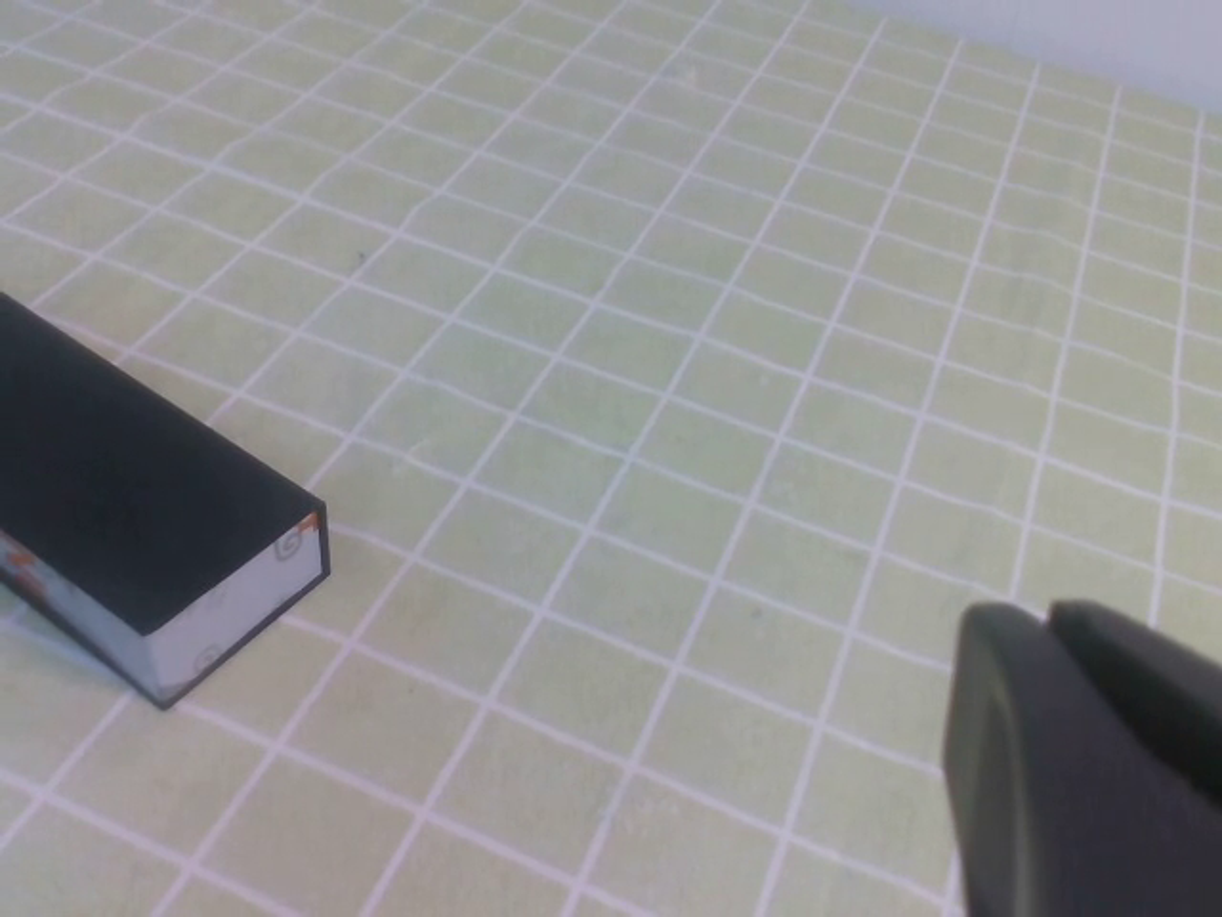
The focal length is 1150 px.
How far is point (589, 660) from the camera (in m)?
0.391
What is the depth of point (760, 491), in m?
0.453
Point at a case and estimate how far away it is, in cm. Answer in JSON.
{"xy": [134, 507], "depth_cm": 37.0}
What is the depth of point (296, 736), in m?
0.361
